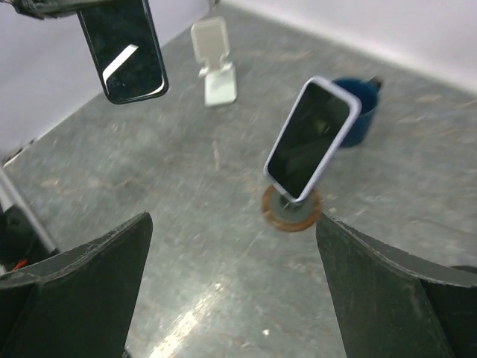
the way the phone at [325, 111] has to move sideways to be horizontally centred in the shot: left.
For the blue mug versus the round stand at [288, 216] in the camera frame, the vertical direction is up.
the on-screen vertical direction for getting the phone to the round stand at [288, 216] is down
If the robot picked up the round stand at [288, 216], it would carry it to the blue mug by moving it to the right in the frame.
